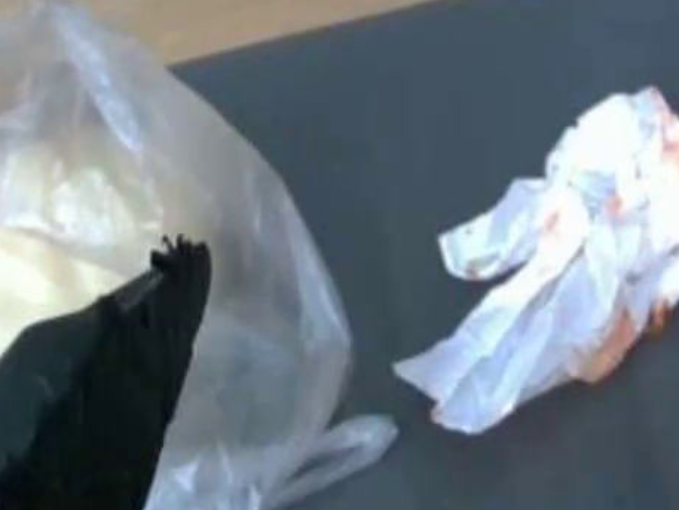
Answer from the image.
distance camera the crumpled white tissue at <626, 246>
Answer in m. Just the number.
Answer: 0.182
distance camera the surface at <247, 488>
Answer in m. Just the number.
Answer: 0.173
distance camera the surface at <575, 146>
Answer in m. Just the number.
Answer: 0.206
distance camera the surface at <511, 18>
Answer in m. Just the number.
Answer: 0.264
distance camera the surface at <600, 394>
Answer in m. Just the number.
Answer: 0.185
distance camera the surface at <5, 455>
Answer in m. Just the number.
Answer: 0.080
